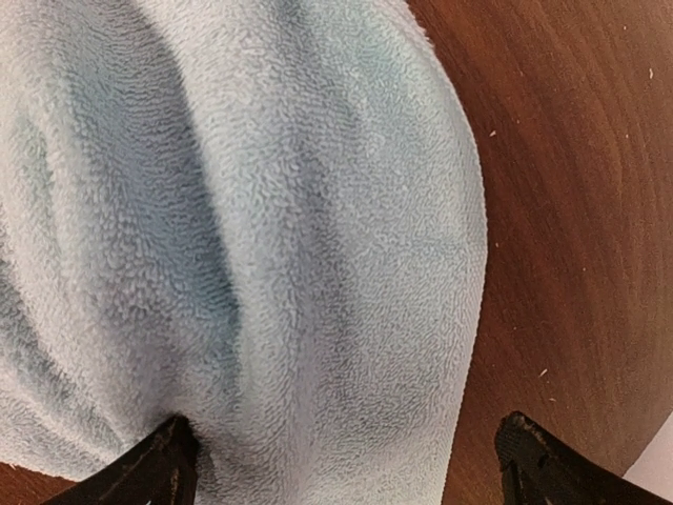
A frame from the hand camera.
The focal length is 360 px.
| the surface at x=233, y=116 camera range (inches) | 3 |
| spatial distance the surface at x=83, y=376 to the towel at x=315, y=210 (inches) | 3 |
| measured depth of the towel at x=315, y=210 (inches) | 4 |
| estimated depth of the surface at x=79, y=208 (inches) | 3 |
| the surface at x=404, y=95 depth (from camera) (inches) | 4 |
